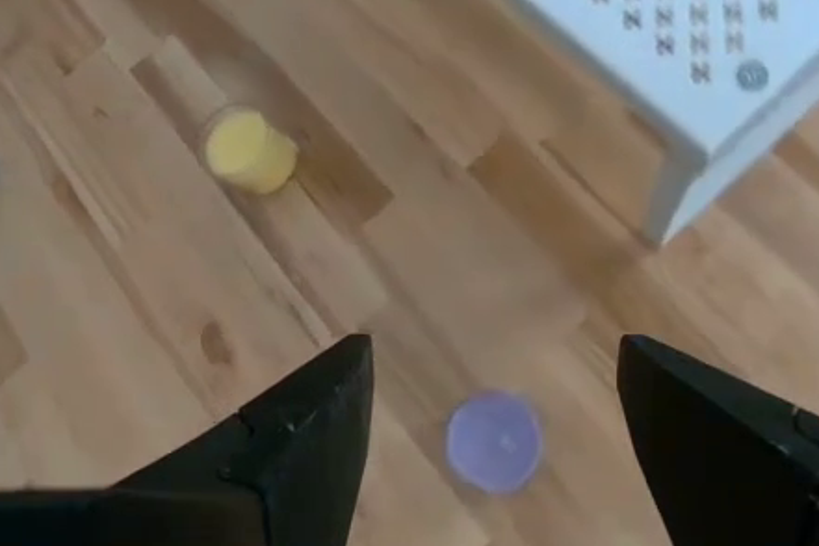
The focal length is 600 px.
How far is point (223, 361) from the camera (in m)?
0.391
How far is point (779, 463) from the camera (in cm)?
6.4
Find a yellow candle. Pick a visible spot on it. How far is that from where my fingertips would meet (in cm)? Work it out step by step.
Where the fingertips would meet: at (504, 358), depth ≈ 10.9 cm
Yellow candle: at (249, 153), depth ≈ 37.4 cm
Ahead = object depth - fingertip depth = 37.4 - 10.9 = 26.5 cm
Right of the fingertips ≈ -13.3 cm
Down from the fingertips ≈ -8.2 cm
Distance = sqrt(ahead^2 + right^2 + down^2) = sqrt(26.5^2 + (-13.3)^2 + (-8.2)^2) = 30.8 cm
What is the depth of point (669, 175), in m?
0.247
